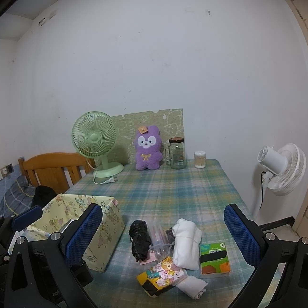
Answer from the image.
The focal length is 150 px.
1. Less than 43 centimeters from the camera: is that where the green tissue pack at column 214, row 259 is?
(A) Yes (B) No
A
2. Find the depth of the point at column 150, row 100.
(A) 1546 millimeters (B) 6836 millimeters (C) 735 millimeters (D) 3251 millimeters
C
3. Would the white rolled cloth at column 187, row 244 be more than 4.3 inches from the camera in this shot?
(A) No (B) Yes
B
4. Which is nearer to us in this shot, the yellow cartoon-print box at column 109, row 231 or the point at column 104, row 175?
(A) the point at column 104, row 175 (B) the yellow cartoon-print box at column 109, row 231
B
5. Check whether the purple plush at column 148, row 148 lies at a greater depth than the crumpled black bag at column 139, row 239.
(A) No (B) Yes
B
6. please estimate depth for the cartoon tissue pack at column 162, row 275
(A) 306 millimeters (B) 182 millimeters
B
